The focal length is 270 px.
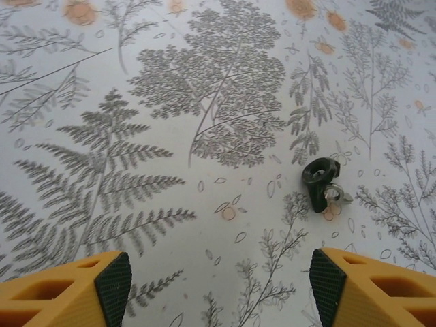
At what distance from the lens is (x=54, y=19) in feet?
0.55

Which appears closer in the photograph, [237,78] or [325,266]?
[325,266]

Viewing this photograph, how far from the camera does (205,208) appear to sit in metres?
0.15

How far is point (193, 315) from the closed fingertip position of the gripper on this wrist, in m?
0.05

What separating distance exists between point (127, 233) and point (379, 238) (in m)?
0.15

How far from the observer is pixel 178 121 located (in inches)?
6.46

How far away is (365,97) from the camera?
0.722 ft

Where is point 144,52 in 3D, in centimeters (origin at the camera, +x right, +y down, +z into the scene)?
(-4.7, -7.4, 17.8)

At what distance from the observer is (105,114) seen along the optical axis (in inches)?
6.02

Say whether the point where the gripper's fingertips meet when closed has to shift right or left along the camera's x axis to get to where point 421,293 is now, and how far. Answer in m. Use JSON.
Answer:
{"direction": "right", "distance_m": 0.047}

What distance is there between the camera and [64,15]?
17.2cm

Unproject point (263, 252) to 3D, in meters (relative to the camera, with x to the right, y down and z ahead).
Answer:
(0.026, 0.048, 0.146)

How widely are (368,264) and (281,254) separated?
0.251ft

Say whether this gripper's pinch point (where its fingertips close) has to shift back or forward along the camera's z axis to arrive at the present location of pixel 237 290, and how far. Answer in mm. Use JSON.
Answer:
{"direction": "forward", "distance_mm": 42}

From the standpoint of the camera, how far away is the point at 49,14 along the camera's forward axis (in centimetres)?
17.0

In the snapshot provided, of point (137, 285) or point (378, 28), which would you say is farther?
point (378, 28)

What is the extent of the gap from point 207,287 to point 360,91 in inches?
7.72

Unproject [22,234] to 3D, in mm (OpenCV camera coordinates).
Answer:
(-87, 32, 120)

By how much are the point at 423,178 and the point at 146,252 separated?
0.21 m

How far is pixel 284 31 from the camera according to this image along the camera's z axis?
22.5 cm

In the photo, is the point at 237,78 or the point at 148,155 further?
the point at 237,78

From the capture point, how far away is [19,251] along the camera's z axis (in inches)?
4.62

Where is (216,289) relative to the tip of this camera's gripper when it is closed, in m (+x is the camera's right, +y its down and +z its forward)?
(-0.001, 0.027, 0.039)

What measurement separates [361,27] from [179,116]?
0.22 m

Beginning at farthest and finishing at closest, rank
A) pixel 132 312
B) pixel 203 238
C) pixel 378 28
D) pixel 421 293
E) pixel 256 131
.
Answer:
1. pixel 378 28
2. pixel 256 131
3. pixel 203 238
4. pixel 132 312
5. pixel 421 293

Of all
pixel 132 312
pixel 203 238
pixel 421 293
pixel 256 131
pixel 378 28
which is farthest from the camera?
pixel 378 28

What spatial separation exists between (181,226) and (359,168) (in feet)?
0.43
